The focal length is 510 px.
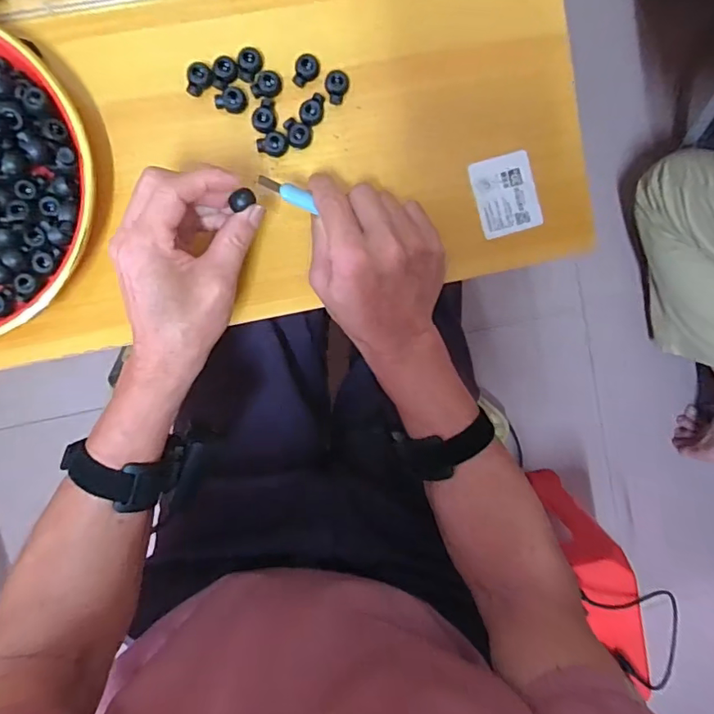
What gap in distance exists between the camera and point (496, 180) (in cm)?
39.6

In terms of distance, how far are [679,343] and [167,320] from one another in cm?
78.4

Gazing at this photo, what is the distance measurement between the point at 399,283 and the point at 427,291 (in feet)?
0.115

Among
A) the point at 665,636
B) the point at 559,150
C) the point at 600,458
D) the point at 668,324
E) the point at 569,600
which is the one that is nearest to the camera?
the point at 569,600

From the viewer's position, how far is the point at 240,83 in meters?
0.366

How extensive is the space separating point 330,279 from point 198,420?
21.8cm

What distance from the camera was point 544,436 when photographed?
905 mm

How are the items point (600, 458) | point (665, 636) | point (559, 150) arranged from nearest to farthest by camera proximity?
1. point (559, 150)
2. point (665, 636)
3. point (600, 458)

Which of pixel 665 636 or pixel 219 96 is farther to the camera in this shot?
pixel 665 636

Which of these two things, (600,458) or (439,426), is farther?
(600,458)

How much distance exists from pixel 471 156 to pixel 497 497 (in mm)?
257

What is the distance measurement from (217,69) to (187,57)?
0.077 feet

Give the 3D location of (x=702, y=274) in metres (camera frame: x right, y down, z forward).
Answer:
(0.490, -0.117, 0.724)

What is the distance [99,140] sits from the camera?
36.6cm

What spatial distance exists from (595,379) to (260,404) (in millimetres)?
645

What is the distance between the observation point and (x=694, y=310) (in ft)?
2.480

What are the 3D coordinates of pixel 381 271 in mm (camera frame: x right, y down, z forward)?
(16, -56, 334)

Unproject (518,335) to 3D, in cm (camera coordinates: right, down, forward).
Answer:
(28.1, -3.8, 88.8)

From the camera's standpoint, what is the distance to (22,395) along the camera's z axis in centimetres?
83.5

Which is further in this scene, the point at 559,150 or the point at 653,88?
the point at 653,88

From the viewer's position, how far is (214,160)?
37.3cm

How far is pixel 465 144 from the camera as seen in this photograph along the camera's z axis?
38.9cm

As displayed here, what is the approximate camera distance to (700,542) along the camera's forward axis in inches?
37.98
